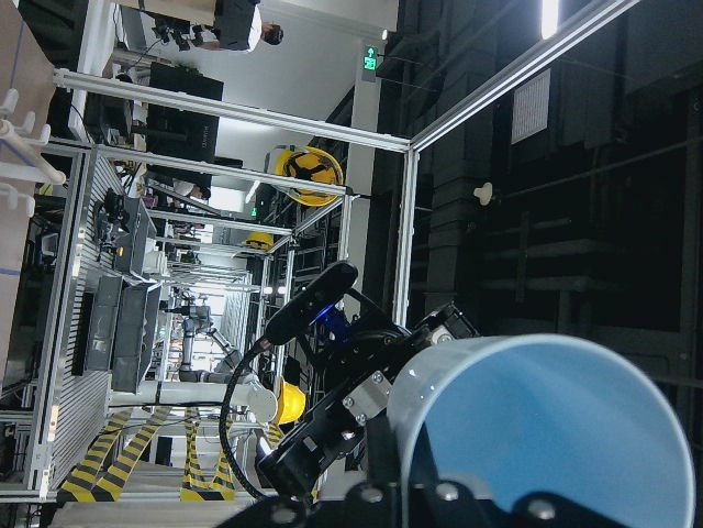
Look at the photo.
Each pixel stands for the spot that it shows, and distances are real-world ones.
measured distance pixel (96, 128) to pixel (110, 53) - 45 centimeters
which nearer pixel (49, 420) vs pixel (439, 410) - pixel (439, 410)
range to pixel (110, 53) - 207 centimeters
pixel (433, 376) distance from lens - 15 centimeters
